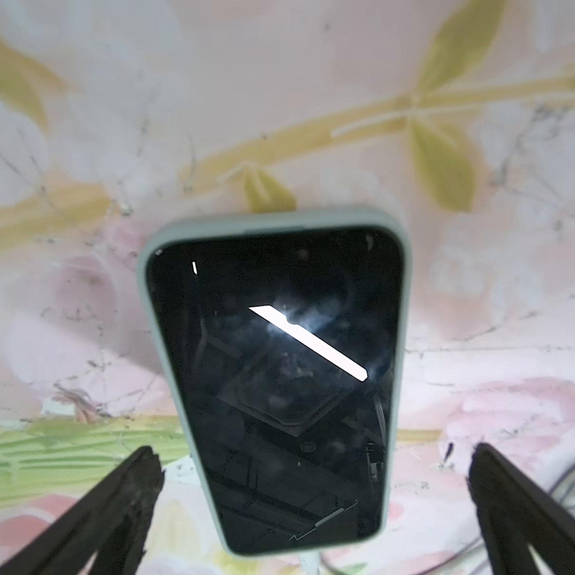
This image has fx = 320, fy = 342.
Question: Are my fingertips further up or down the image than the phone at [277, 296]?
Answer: down

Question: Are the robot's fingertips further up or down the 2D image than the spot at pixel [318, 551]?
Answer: up

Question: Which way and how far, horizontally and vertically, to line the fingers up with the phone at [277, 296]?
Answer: left: 0.4 inches and up: 1.7 inches

